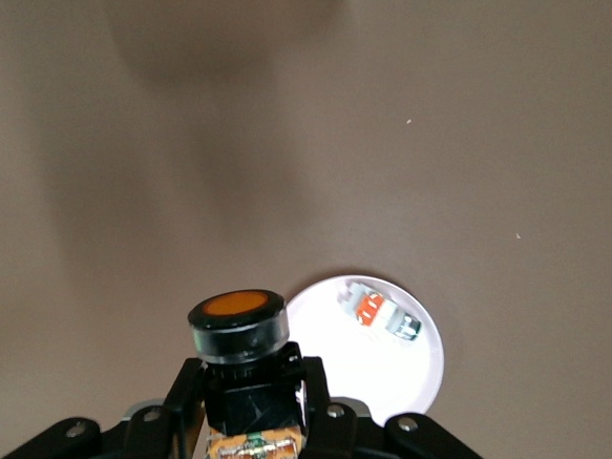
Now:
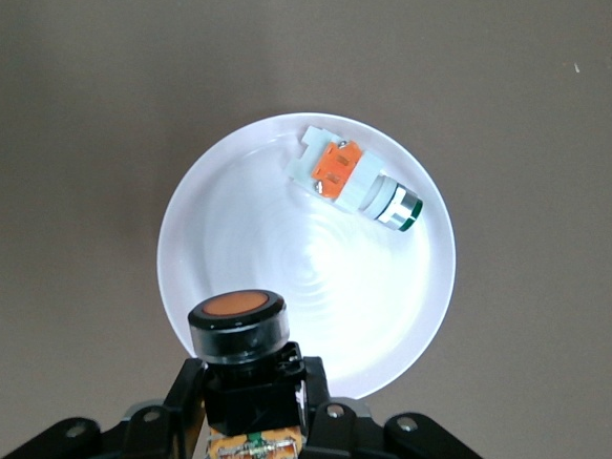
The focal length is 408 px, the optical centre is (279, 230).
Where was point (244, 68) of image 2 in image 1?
[313, 246]
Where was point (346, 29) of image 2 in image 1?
[373, 221]
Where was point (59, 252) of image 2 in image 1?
hidden
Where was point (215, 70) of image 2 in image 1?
[297, 247]
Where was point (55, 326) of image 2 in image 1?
hidden
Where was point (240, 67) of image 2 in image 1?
[311, 245]
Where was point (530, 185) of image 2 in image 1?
[491, 308]
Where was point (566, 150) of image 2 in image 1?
[513, 286]
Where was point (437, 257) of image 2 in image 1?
[432, 355]
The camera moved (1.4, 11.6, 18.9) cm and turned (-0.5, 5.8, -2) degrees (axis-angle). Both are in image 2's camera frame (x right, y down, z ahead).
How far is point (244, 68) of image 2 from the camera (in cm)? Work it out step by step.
Same point in image 1: (313, 246)
Lens distortion: small
Without the rotation = (313, 246) rotated by (0.5, -5.8, 2) degrees = (271, 243)
Shift in y = 243 − 68 = 175 px
Pixels from centre = 243 − 230 = 13 px
Depth = (focal length × move down − pixels from centre × move ahead) / shift = (408 × 11.6 − 13 × 18.9) / 175 = (4732.8 − 245.7) / 175 = 4487.1 / 175 = 25.6 cm
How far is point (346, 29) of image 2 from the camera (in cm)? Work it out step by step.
Same point in image 1: (373, 221)
Lens distortion: small
Without the rotation = (373, 221) rotated by (0.5, -5.8, 2) degrees = (331, 220)
Shift in y = 220 − 29 = 191 px
Pixels from centre = 220 − 230 = -10 px
Depth = (focal length × move down − pixels from centre × move ahead) / shift = (408 × 11.6 − (-10) × 18.9) / 191 = (4732.8 − (-189)) / 191 = 4921.8 / 191 = 25.8 cm
